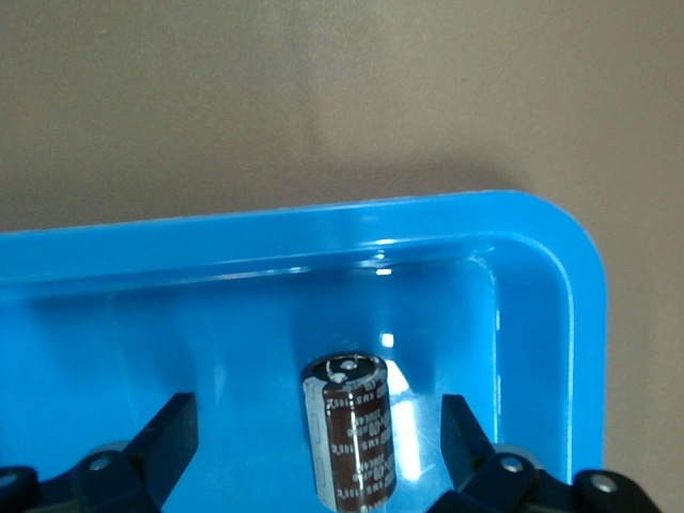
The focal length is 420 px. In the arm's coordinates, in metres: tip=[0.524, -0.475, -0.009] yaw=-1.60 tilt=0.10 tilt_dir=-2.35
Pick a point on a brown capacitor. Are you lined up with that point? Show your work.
Brown capacitor: pixel (351, 426)
Going straight down, the gripper lands at: (319, 417)
Error right in the picture ≈ 0.011 m
Error up in the picture ≈ 0.014 m (measured parallel to the ground, though from here the point appears below the landing spot)
Picture right, in the arm's axes = (cos(yaw), sin(yaw)) = (cos(-1.60), sin(-1.60)) = (-0.029, -1.000)
Picture up, in the arm's axes = (-sin(yaw), cos(yaw)) = (1.000, -0.029)
Move = error right × picture right + error up × picture up = 0.011 × (-0.029, -1.000) + 0.014 × (1.000, -0.029) = (0.014, -0.011) m
Goal = tip + move = (0.524, -0.475) + (0.014, -0.011) = (0.538, -0.486) m
Length of the move = √(0.014² + (-0.011)²) = 0.018 m
Lined up (within 0.02 m)? 0.018 < 0.02, so yes
